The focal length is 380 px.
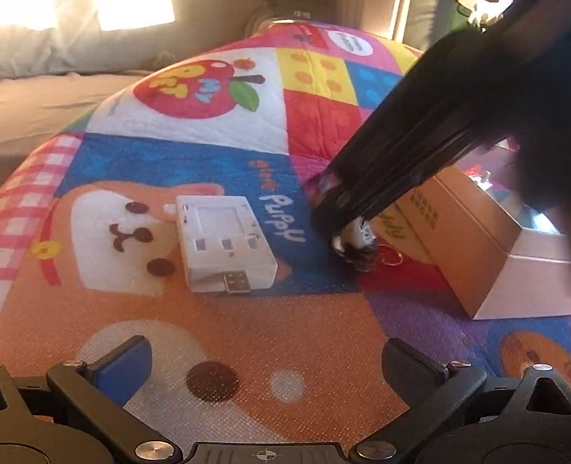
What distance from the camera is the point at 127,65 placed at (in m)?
0.98

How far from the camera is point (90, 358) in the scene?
5.35 inches

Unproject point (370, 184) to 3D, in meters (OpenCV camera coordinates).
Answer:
(0.033, -0.018, 0.141)

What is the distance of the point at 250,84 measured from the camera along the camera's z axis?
389 mm

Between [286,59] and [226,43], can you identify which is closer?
[286,59]

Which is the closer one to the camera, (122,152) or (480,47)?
(480,47)

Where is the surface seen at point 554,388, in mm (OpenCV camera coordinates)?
(70, 39, 71)

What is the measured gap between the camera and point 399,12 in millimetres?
769

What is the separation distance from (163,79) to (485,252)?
1.159 ft

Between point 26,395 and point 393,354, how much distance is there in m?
0.12

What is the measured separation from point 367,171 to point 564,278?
7.04 inches

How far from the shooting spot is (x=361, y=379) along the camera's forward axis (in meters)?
0.16

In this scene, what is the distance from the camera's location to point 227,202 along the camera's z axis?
9.39 inches

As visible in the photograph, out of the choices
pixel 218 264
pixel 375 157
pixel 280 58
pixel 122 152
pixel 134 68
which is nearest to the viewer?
pixel 375 157

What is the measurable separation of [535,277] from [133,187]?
28.3 centimetres

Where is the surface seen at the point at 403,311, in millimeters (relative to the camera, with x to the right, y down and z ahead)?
(69, 45, 206)

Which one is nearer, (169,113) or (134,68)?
(169,113)

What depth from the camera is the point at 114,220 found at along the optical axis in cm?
22.0

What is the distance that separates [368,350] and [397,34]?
86.1 centimetres

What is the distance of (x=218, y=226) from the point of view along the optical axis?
0.703ft

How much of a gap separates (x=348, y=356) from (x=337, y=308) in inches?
1.34

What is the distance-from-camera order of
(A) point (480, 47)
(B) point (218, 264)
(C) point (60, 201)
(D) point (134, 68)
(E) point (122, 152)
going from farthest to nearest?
1. (D) point (134, 68)
2. (E) point (122, 152)
3. (C) point (60, 201)
4. (B) point (218, 264)
5. (A) point (480, 47)

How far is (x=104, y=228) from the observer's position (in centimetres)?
21.0
